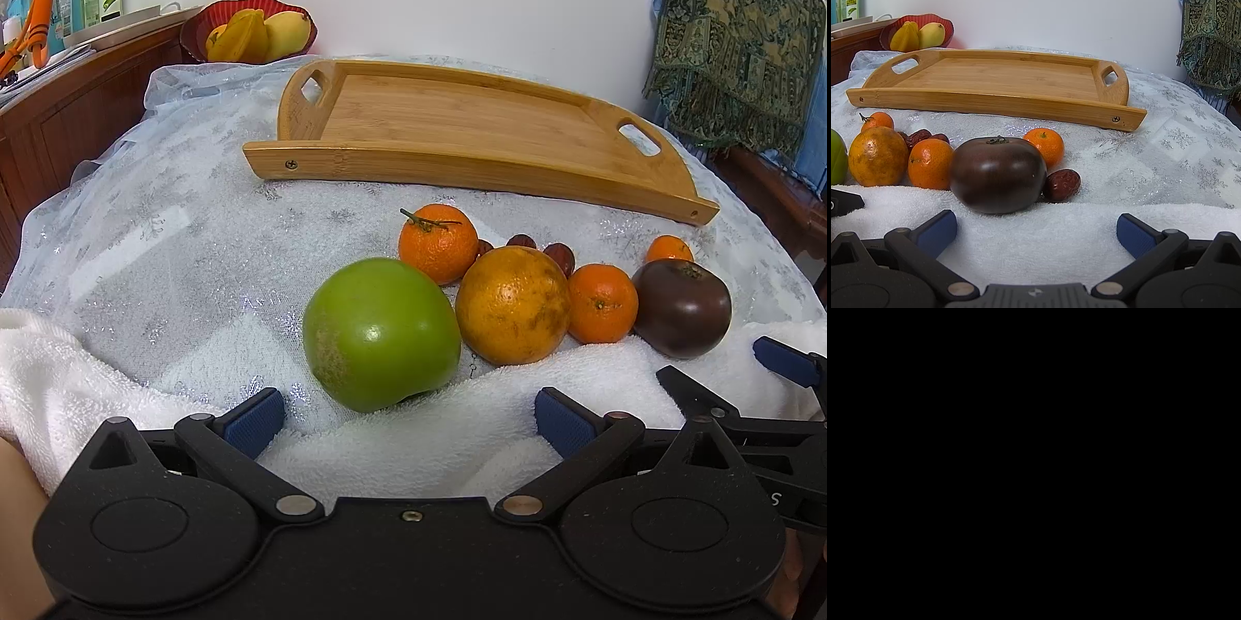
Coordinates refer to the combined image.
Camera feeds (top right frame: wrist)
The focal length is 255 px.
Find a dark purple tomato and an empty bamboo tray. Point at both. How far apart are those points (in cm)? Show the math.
Dark purple tomato: at (998, 174), depth ≈ 14.6 cm
Empty bamboo tray: at (1002, 80), depth ≈ 35.9 cm
Difference in the image plane ≈ 12.1 cm
Depth difference = 35.9 − 14.6 = 21.3 cm
Straight-line distance = √(difference in the image plane² + depth difference²) = √(12.1² + 21.3²) = 24.5 cm
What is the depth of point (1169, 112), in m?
0.328
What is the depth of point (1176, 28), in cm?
66.4
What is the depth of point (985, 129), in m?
0.256
